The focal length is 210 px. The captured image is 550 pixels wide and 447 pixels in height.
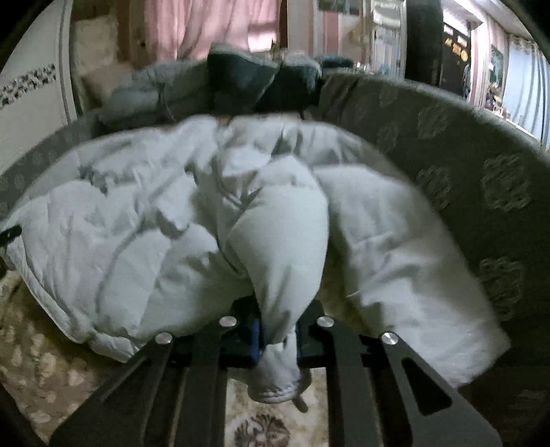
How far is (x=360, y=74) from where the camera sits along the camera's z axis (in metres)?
0.525

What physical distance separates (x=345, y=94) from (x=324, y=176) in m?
0.543

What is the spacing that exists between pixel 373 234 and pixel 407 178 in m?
0.169

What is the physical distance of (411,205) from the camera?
235mm

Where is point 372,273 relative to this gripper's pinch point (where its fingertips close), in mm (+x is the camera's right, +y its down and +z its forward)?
(94, 10, 60)

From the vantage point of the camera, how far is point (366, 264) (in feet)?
0.640

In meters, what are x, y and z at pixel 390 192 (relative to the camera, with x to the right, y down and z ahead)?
(0.147, -0.044, 0.239)

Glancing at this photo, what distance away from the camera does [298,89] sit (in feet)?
2.727

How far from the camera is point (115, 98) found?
2.790 feet

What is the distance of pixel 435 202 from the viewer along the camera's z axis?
239 millimetres

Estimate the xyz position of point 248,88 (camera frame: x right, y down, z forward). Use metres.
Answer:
(-0.124, -0.628, 0.809)

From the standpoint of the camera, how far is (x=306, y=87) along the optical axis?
2.701ft

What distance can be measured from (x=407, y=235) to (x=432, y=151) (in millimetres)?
161

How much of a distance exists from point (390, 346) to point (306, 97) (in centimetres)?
103.0

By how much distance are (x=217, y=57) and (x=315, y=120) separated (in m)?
0.614

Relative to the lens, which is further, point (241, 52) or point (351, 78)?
point (241, 52)

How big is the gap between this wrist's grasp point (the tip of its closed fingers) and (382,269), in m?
0.123

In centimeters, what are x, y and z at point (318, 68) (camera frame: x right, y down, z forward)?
(22.2, -80.9, 84.8)

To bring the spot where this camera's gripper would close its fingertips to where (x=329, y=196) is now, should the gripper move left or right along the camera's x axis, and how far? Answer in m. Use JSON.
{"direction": "right", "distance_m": 0.059}

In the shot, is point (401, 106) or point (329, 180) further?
point (401, 106)

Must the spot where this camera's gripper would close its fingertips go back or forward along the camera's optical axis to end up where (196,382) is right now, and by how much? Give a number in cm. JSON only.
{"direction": "back", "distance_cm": 8.4}

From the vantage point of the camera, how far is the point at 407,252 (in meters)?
0.198

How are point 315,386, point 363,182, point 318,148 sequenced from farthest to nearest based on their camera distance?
1. point 318,148
2. point 363,182
3. point 315,386

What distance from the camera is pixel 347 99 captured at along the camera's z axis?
0.571 meters

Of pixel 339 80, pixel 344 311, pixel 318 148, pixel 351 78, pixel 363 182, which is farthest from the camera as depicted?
pixel 339 80

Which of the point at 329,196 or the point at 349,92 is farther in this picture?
the point at 349,92

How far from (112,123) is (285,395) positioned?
4.960ft
